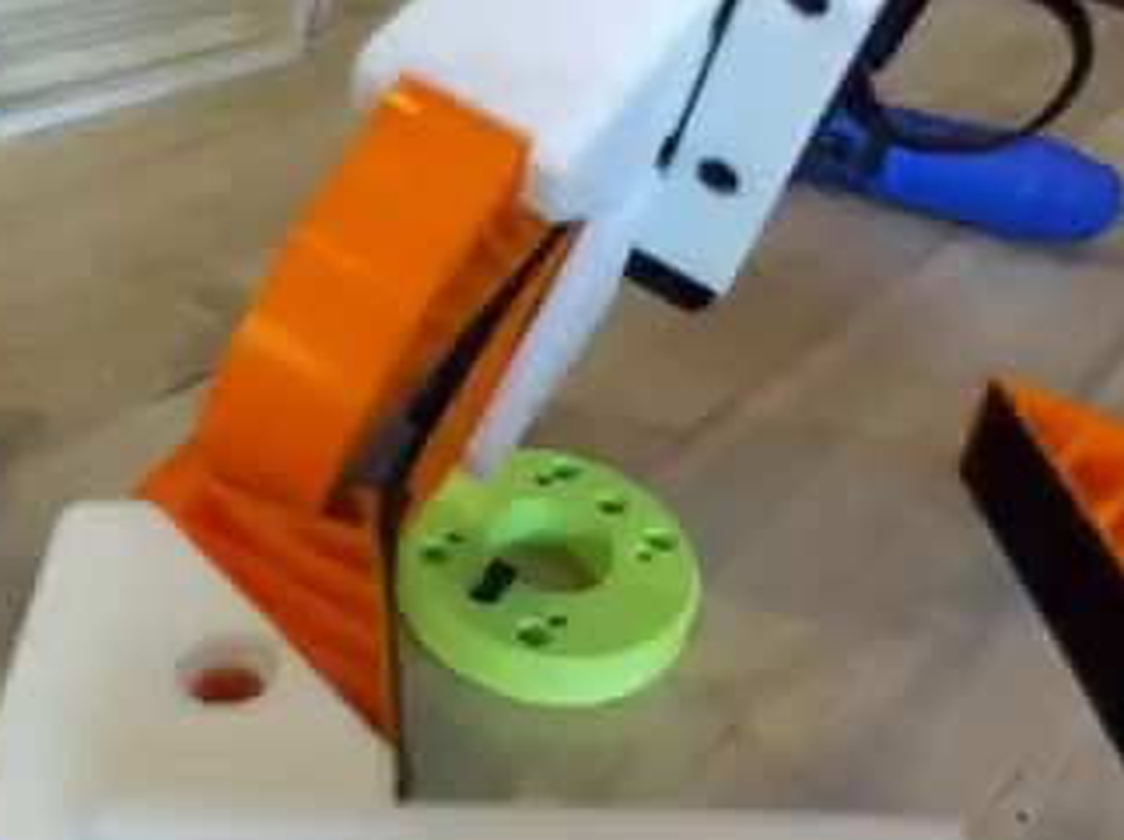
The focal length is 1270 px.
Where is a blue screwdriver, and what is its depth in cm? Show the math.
Pixel: (1024, 190)
Edge pixels: (978, 227), (998, 145)
Size in pixels = √((998 − 978)² + (227 − 145)²) = 84 px
Actual size ≈ 3.8 cm
Distance = focal length × actual size / size in pixels = 1270 × 3.8 / 84 = 57.5 cm
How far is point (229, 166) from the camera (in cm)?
58.5
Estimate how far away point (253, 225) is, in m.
0.548
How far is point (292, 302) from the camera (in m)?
0.144
